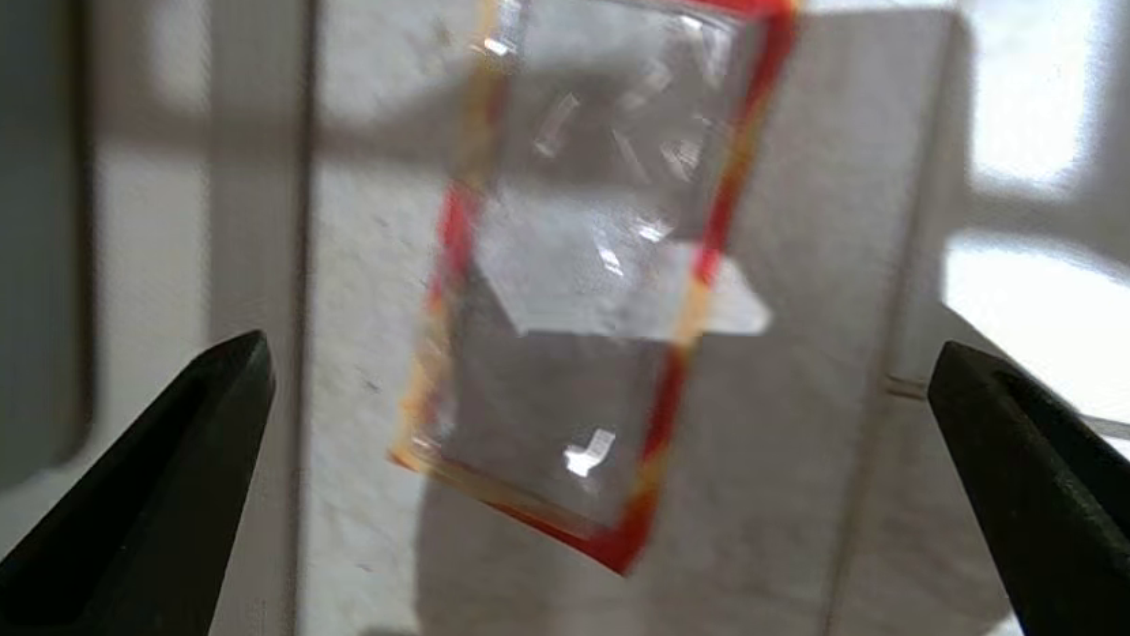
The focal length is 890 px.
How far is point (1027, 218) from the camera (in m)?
0.162
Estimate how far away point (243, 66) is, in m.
0.195
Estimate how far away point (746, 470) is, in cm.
19.1
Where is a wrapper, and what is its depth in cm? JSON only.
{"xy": [628, 45], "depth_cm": 18.6}
